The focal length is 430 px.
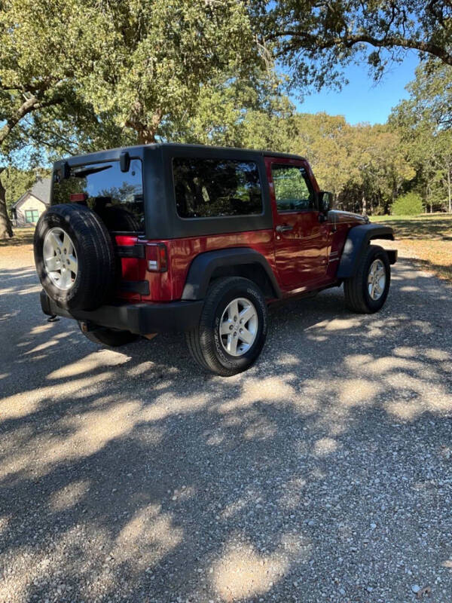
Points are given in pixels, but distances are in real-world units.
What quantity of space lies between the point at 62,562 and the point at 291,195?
3.97 m

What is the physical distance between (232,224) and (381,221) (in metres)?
26.6

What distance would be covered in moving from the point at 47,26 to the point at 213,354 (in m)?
10.9

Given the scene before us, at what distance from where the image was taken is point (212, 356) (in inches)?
150

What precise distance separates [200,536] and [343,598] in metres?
0.72

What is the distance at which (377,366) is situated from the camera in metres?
4.07

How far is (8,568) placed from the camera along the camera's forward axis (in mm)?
2025

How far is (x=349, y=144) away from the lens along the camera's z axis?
1620 inches

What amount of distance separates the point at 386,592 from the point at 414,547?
1.01 feet

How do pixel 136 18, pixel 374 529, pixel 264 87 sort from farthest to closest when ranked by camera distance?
pixel 264 87, pixel 136 18, pixel 374 529

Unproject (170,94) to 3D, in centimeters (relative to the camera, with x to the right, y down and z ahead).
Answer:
(-134, -499, 1035)

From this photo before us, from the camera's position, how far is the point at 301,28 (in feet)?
38.8

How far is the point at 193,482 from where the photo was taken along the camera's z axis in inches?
101

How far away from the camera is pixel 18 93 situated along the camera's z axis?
661 inches

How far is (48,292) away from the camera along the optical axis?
380 centimetres

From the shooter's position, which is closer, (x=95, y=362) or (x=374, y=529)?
(x=374, y=529)

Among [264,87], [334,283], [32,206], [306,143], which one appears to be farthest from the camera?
[32,206]

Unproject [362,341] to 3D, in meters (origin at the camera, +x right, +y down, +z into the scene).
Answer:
(1.52, 0.45, 4.75)

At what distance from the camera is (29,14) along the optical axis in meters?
10.6

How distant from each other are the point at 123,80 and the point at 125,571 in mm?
10745

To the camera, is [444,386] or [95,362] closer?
[444,386]

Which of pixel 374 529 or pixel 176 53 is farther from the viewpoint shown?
pixel 176 53

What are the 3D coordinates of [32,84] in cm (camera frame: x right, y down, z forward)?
(-666, -744, 1472)
